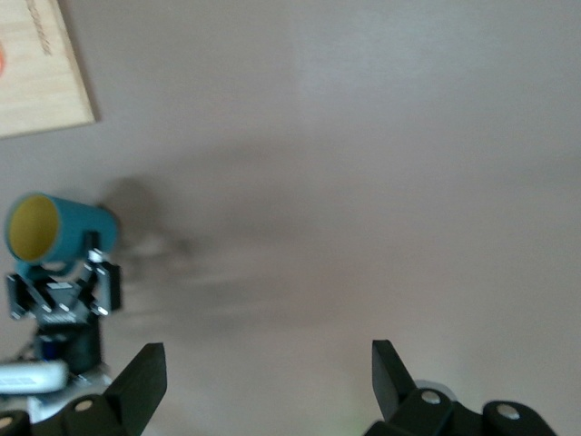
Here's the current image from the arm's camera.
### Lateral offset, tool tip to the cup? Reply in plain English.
Roughly 278 mm left.

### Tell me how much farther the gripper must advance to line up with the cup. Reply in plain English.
Estimated 257 mm.

